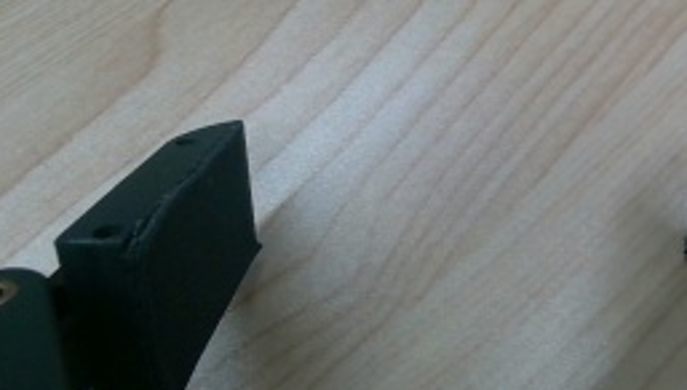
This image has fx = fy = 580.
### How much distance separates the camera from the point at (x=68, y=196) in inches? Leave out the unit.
4.6

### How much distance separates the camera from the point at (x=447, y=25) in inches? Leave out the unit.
4.8

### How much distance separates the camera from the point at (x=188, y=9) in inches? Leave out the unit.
5.2

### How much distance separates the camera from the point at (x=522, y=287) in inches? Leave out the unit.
3.9

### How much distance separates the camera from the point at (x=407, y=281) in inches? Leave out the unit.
4.0

